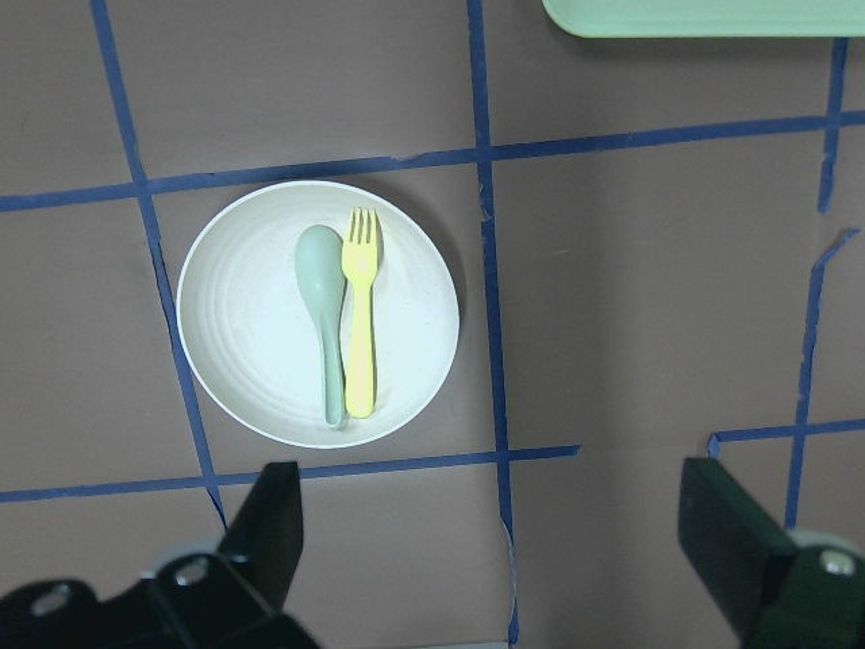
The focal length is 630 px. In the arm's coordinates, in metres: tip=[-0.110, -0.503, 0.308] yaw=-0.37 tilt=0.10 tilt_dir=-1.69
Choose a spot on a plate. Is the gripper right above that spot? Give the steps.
Plate: at (250, 325)
Where the gripper would land: (458, 248)
Offset right in the image ≈ -0.155 m
Offset up in the image ≈ -0.054 m
Image right, in the arm's axes = (cos(yaw), sin(yaw)) = (cos(-0.37), sin(-0.37)) = (0.932, -0.362)
Image up, in the arm's axes = (-sin(yaw), cos(yaw)) = (0.362, 0.932)
Move = offset right × image right + offset up × image up = -0.155 × (0.932, -0.362) + (-0.054) × (0.362, 0.932) = (-0.164, 0.006) m
New position = tip + move = (-0.110, -0.503) + (-0.164, 0.006) = (-0.274, -0.497) m
Distance to move = √((-0.164)² + 0.006²) = 0.164 m
Lined up (within 0.02 m)? 0.164 ≥ 0.02, so no
